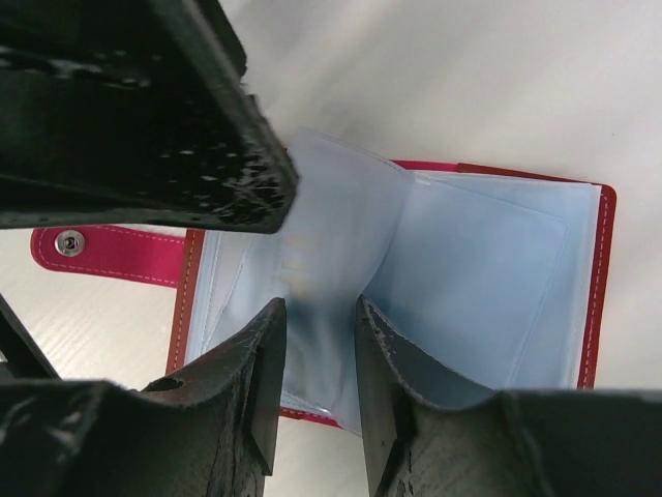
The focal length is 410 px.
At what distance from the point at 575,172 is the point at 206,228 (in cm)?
13.6

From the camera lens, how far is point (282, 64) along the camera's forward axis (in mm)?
167

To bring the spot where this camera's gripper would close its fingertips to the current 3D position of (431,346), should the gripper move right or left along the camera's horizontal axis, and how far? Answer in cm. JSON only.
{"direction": "right", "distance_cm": 3.9}

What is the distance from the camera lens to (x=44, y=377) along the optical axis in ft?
0.576

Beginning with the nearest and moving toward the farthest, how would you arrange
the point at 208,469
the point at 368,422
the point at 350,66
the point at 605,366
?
the point at 208,469
the point at 368,422
the point at 605,366
the point at 350,66

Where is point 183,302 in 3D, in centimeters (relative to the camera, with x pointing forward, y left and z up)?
(16.4, 6.0, -2.1)

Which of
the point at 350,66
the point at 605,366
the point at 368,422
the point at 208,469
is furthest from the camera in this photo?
the point at 350,66

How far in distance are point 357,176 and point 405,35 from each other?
0.204 feet

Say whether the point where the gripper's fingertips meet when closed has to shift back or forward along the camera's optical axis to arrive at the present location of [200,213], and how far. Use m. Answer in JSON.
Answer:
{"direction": "back", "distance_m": 0.075}

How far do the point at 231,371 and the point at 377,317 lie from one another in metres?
0.052

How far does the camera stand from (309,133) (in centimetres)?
16.1

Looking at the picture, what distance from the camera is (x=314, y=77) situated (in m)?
0.165

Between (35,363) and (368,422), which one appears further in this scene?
(35,363)

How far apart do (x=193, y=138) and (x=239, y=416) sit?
0.045 metres

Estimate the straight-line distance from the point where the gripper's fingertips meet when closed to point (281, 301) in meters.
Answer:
0.016

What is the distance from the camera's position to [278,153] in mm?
74

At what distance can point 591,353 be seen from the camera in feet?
0.467

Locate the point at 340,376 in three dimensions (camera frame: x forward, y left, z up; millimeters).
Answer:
(146, -4, -45)

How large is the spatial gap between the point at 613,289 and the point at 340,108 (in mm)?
122

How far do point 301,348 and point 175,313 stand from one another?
56mm

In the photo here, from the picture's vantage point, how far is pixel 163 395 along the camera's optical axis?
6.3cm

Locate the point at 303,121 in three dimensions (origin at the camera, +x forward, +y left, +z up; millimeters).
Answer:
(164, 11, 53)

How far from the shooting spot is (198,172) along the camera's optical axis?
6.9cm

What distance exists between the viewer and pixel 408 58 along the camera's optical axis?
0.523 ft

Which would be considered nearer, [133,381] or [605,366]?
[605,366]

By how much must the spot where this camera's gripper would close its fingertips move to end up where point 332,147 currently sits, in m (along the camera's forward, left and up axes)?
(0.008, -0.004, 0.060)

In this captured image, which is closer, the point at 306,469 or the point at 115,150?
the point at 115,150
